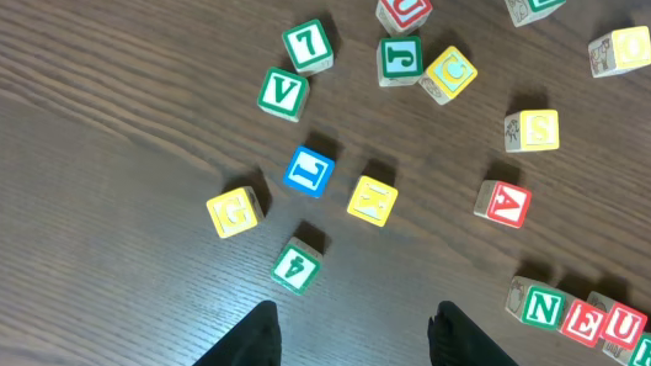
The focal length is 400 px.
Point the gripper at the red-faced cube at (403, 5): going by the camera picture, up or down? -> up
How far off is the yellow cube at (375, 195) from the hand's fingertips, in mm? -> roughly 206mm
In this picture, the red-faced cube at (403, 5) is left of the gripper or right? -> right
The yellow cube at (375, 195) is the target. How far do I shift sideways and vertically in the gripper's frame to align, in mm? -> 18mm to the right, 68mm down
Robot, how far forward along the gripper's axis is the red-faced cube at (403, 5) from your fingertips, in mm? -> roughly 254mm
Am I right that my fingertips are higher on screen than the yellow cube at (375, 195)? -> no
